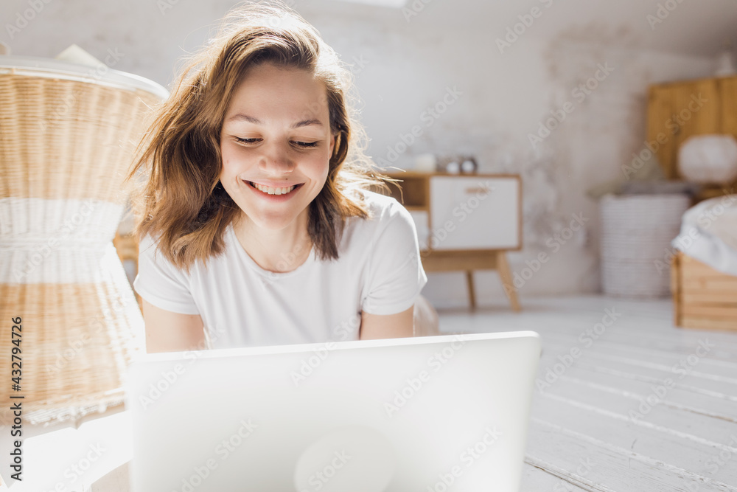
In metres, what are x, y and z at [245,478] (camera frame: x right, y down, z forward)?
(-0.10, 0.19, 0.45)

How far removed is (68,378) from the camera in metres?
1.21

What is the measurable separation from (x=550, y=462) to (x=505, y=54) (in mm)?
3288

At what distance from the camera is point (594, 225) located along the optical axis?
13.4 feet

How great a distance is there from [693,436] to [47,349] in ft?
4.35

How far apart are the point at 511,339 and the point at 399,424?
117mm

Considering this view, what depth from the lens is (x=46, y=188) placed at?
1229mm

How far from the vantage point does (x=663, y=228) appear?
352 centimetres

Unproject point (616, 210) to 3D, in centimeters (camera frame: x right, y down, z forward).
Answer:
(163, -23, 364)

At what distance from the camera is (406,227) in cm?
95

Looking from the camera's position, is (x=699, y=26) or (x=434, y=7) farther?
(x=699, y=26)

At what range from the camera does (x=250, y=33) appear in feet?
2.69

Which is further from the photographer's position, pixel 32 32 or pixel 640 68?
pixel 640 68

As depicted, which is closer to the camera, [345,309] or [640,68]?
[345,309]

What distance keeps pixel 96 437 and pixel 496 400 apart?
894mm

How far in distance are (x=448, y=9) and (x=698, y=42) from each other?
2140mm

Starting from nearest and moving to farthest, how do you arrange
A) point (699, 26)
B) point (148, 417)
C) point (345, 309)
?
point (148, 417), point (345, 309), point (699, 26)

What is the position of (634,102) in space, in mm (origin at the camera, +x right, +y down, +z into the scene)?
(1989, -1073, 4137)

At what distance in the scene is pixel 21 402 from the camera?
118 cm

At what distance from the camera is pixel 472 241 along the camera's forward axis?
9.61 ft

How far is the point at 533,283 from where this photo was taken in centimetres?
384

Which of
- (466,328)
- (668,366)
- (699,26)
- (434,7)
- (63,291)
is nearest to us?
(63,291)

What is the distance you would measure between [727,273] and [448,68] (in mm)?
2045
